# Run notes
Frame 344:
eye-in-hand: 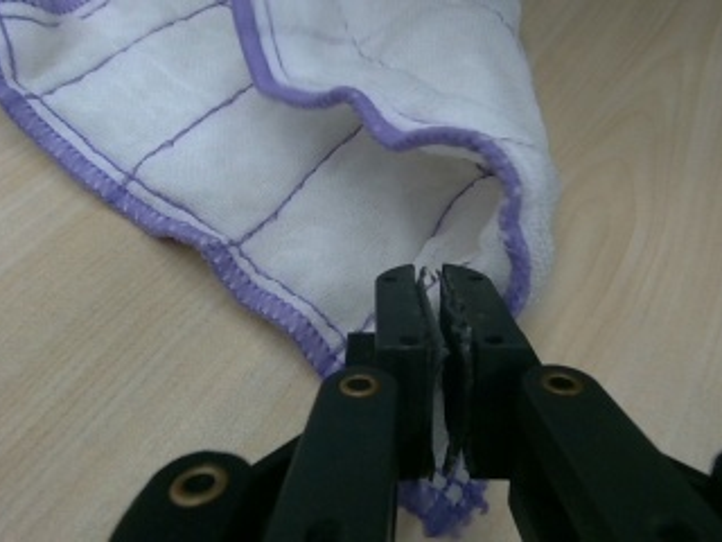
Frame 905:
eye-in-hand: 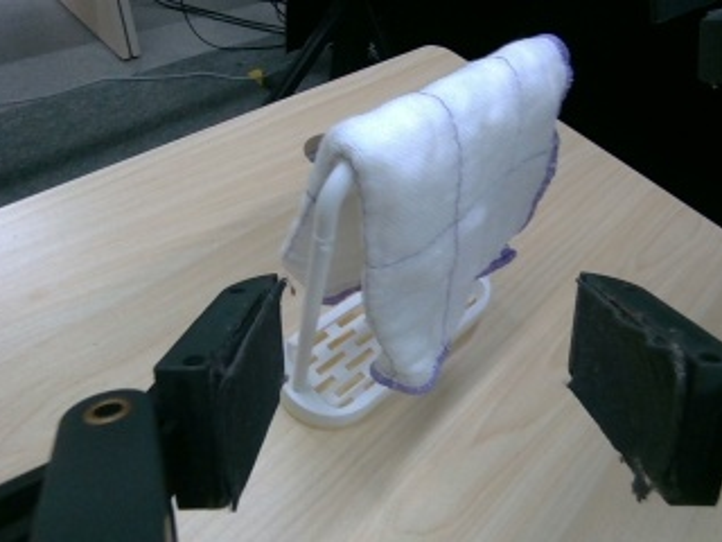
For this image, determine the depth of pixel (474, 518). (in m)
0.273 meters.
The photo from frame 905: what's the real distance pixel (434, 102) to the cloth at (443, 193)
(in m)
0.030 meters.
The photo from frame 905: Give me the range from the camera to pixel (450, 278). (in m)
0.205 meters.
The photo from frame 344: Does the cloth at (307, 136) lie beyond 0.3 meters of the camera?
No.
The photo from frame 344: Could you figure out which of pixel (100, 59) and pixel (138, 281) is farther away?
Pixel (100, 59).
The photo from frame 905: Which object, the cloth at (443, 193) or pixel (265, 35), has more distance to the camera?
Pixel (265, 35).
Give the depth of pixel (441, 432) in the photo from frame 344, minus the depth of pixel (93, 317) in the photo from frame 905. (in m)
-0.232 meters.
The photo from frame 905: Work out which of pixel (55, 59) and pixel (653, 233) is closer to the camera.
Pixel (653, 233).
